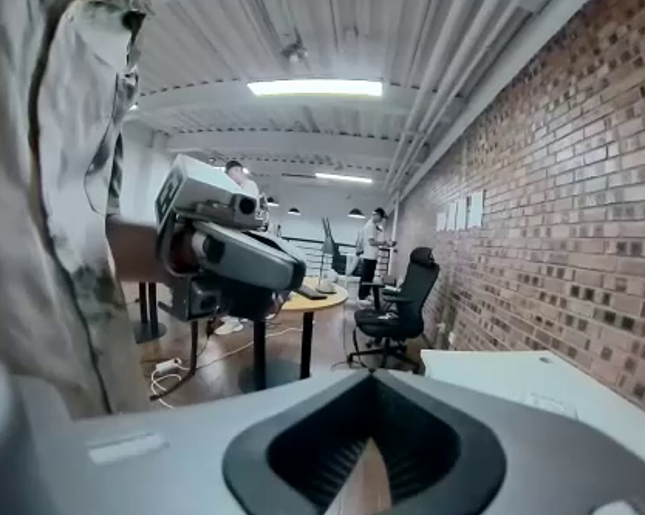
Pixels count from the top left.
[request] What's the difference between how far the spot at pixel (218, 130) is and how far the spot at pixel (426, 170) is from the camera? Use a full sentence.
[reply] The offset in depth of the spot at pixel (218, 130) relative to the spot at pixel (426, 170) is 107 centimeters.
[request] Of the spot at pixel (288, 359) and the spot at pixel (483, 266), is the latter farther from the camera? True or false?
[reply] False
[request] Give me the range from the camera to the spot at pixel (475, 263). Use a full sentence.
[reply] Seen from the camera, the spot at pixel (475, 263) lies at a depth of 146 centimeters.
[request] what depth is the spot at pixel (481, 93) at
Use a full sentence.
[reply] The scene depth at the spot at pixel (481, 93) is 140 centimeters.
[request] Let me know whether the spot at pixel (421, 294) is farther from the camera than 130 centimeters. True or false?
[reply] True
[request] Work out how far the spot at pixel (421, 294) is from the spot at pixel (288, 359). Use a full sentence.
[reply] As the crow flies, the spot at pixel (421, 294) to the spot at pixel (288, 359) is 129 centimeters.
